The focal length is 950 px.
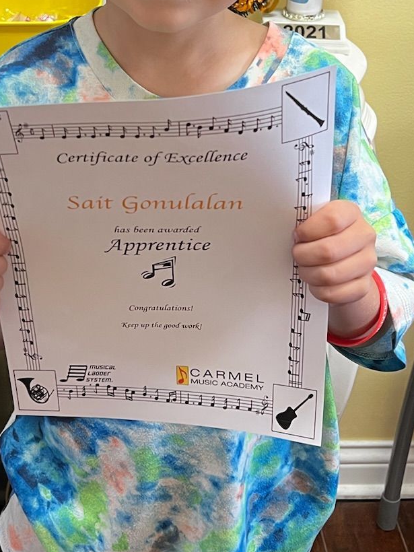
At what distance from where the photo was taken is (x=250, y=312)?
742mm

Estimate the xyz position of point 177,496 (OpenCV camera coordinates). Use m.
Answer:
(-0.03, 0.19, 0.86)

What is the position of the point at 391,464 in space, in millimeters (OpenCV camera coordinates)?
(302, 309, 1627)

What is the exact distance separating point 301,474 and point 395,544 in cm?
82

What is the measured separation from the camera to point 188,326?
75cm

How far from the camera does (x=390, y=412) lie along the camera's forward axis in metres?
1.70

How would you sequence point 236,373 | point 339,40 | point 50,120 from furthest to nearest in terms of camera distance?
point 339,40
point 236,373
point 50,120

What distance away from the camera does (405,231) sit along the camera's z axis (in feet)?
2.71

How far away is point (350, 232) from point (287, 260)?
0.05 m

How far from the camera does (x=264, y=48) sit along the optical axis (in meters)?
0.79

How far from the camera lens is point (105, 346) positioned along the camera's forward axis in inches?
30.0

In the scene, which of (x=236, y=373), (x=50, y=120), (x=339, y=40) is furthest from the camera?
(x=339, y=40)

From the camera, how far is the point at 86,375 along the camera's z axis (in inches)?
30.6

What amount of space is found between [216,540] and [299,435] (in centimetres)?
15

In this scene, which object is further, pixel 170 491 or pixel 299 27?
pixel 299 27

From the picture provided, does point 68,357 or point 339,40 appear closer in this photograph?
point 68,357

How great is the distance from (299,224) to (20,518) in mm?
444

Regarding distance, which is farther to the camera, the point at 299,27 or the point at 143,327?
the point at 299,27

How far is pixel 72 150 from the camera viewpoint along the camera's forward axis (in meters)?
0.66

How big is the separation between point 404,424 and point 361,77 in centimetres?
59

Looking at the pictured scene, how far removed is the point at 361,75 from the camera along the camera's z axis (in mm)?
1223

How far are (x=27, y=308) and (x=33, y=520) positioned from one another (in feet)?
0.76

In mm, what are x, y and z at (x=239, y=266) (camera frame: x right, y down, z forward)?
(24, -8, 720)
